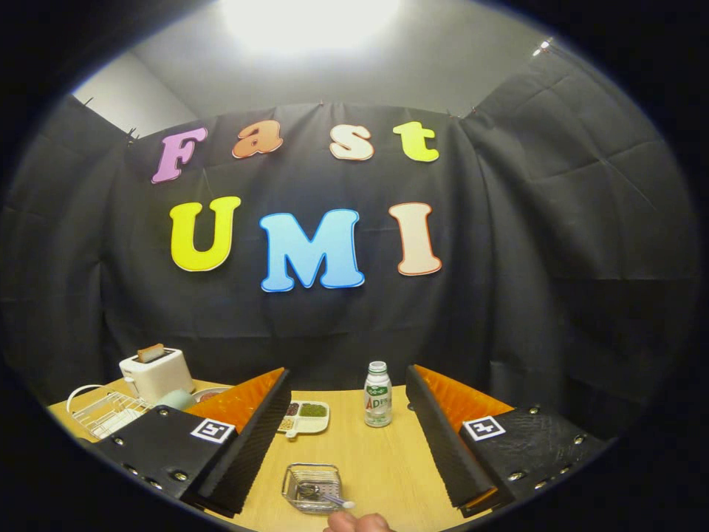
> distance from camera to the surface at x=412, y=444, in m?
0.355
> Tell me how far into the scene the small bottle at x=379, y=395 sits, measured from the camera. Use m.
0.428
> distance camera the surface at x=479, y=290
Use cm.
80.3
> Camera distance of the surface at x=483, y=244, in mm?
818
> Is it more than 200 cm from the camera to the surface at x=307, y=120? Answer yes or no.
no
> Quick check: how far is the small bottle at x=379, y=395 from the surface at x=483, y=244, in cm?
70.5
